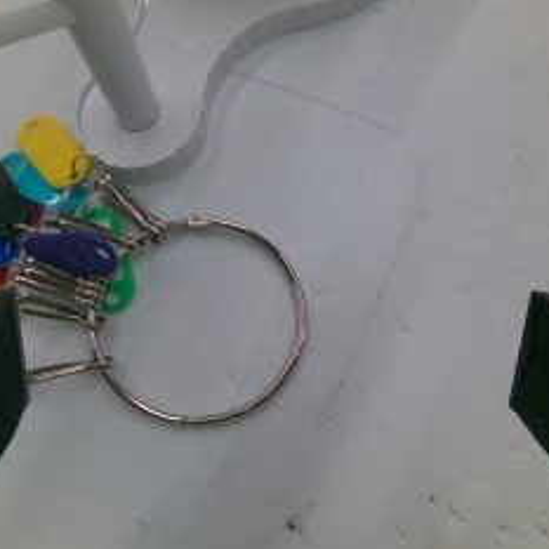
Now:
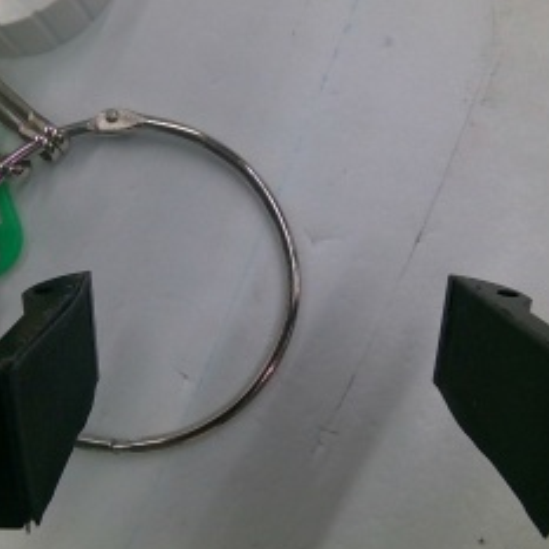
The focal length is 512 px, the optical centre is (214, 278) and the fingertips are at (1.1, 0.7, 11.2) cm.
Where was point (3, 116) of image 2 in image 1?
[132, 216]
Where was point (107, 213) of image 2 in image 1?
[188, 274]
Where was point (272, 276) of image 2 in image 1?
[289, 315]
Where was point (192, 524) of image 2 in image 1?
[233, 479]
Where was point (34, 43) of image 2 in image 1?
[152, 177]
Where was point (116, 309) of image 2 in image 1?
[189, 334]
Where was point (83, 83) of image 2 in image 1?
[179, 200]
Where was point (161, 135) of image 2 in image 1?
[224, 230]
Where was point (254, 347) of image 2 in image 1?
[277, 360]
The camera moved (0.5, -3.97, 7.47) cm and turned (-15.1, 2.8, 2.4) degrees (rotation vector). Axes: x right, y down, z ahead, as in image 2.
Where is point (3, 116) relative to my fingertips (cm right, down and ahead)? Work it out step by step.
In image 1: (132, 216)
Lens distortion: small
Corrected for the turn = (132, 216) rotated by (15.1, -2.8, -2.4) degrees = (94, 74)
Disparity in x = 94 − 3 = 91 px
Pixels from centre = 94 − 214 = -120 px
Depth = (focal length × move right − pixels from centre × move ahead) ÷ disparity = (512 × 0.5 − (-120) × 7.47) ÷ 91 = (256 − (-896.4)) ÷ 91 = 1152.4 ÷ 91 = 12.7 cm
Right of the camera = (x − centre x) × depth ÷ focal length = (3 − 214) × 12.7 ÷ 512 = -5.2 cm
Down from the camera = (y − centre y) × depth ÷ focal length = (116 − 278) × 12.7 ÷ 512 = -4.0 cm
From the fingertips = (right, down, depth) − fingertips = (-5.2, -4.0, 12.7) − (1.1, 0.7, 11.2) = (-6.3, -4.7, 1.5) cm
Between the fingers? no
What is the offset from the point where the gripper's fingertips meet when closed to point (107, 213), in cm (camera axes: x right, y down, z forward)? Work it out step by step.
In image 1: (188, 274)
Lens distortion: small
Corrected for the turn = (188, 274) rotated by (15.1, -2.8, -2.4) degrees = (158, 137)
Disparity in y = 137 − 213 = -76 px
Pixels from centre = 137 − 278 = -141 px
Depth = (focal length × move down − pixels from centre × move ahead) ÷ disparity = (512 × (-3.97) − (-141) × 7.47) ÷ (-76) = (-2032.64 − (-1053.27)) ÷ (-76) = -979.37 ÷ (-76) = 12.9 cm
Right of the camera = (x − centre x) × depth ÷ focal length = (107 − 214) × 12.9 ÷ 512 = -2.7 cm
Down from the camera = (y − centre y) × depth ÷ focal length = (213 − 278) × 12.9 ÷ 512 = -1.6 cm
From the fingertips = (right, down, depth) − fingertips = (-2.7, -1.6, 12.9) − (1.1, 0.7, 11.2) = (-3.8, -2.3, 1.7) cm
Between the fingers? no
